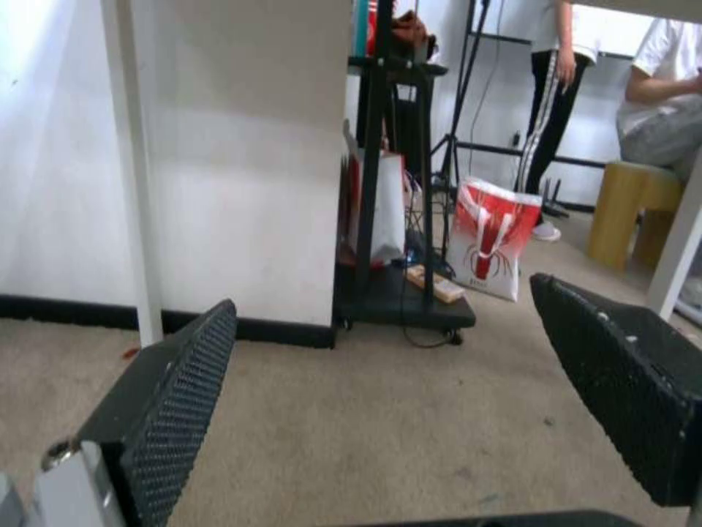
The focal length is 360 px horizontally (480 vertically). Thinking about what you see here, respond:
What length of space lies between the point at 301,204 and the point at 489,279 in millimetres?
827

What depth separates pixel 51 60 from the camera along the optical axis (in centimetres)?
75.3

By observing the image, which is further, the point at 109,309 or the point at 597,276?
the point at 597,276

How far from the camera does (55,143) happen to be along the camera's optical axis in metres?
0.80

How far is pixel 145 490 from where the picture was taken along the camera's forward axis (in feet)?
0.22

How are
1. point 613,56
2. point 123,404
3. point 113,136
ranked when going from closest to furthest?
point 123,404, point 113,136, point 613,56

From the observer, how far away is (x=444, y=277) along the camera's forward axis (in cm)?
123.8

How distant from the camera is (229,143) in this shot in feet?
2.65

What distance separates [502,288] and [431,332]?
0.43m

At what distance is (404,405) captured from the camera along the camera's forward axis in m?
0.82

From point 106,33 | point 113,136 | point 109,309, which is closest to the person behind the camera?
point 106,33

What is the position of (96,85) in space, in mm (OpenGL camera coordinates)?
(-559, 302, -769)

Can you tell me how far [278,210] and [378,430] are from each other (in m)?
0.44

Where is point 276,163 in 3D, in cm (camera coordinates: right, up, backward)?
(-17.7, 18.4, -82.6)

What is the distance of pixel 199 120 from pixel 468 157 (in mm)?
2486

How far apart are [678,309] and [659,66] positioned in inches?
33.92

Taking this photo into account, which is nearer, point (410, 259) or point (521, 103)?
point (410, 259)

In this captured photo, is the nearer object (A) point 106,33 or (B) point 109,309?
(A) point 106,33

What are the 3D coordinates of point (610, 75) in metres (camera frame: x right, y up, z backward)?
(2.008, 1.136, -2.764)

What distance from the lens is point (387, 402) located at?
2.682 feet

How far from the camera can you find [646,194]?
67.66 inches

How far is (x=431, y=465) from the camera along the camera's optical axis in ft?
2.26

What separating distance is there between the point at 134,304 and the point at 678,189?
226.0 centimetres
